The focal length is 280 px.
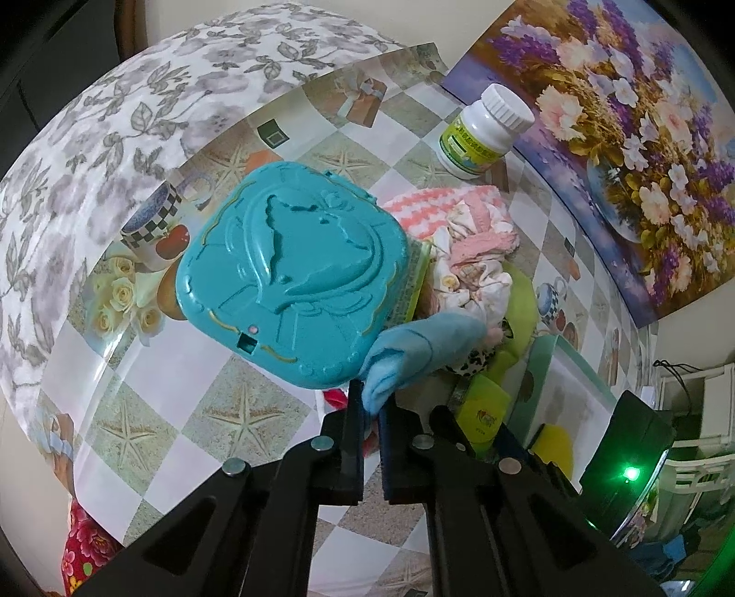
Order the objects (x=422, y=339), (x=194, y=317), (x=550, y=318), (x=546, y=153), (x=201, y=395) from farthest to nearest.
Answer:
(x=546, y=153) → (x=550, y=318) → (x=201, y=395) → (x=422, y=339) → (x=194, y=317)

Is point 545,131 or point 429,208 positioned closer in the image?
point 429,208

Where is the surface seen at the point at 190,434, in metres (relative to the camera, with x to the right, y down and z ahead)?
(-0.112, 0.076, 0.143)

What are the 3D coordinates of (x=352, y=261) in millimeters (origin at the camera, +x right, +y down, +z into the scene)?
(-5, -20, 102)

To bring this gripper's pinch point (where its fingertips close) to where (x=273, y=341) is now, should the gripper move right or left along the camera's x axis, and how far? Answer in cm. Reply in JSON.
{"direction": "left", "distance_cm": 3.1}

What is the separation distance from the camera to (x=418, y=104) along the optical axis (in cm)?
26.7

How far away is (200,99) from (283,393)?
287 mm

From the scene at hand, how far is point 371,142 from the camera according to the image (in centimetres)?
22.9

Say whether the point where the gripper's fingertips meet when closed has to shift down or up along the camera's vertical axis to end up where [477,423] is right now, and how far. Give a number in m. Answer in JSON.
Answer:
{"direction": "down", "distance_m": 0.043}

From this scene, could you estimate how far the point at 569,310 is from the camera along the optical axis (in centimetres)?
28.1

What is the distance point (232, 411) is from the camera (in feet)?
0.51

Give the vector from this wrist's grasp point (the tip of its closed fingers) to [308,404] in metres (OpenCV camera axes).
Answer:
(-0.037, 0.023, 0.042)

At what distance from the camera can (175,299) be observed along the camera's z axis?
0.15 meters

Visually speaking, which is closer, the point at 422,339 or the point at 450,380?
the point at 422,339

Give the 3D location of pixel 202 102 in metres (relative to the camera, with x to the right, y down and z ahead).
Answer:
(-0.161, -0.210, 0.181)

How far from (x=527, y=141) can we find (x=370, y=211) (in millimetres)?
360

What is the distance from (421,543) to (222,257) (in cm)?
24.5

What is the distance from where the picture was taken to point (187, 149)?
17.1cm

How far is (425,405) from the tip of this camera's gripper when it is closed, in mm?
87

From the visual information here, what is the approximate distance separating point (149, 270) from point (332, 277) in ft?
0.47

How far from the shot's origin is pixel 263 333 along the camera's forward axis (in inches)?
3.54

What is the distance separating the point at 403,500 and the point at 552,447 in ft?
0.73

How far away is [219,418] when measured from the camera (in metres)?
0.15

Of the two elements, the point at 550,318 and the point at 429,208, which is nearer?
the point at 429,208

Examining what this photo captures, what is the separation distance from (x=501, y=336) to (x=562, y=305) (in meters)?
0.19

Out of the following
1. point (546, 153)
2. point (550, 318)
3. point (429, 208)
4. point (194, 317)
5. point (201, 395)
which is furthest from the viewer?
point (546, 153)

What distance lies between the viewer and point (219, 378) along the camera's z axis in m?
0.16
